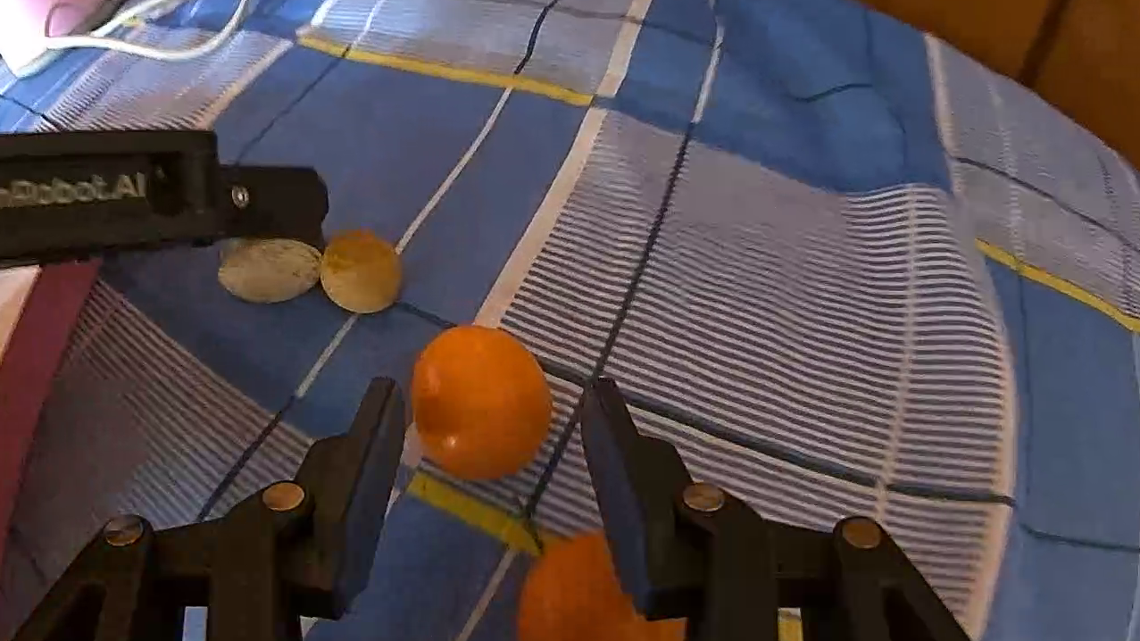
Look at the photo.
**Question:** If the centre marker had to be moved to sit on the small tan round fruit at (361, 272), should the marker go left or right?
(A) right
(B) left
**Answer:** B

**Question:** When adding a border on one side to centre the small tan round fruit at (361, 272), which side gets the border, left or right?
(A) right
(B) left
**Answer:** B

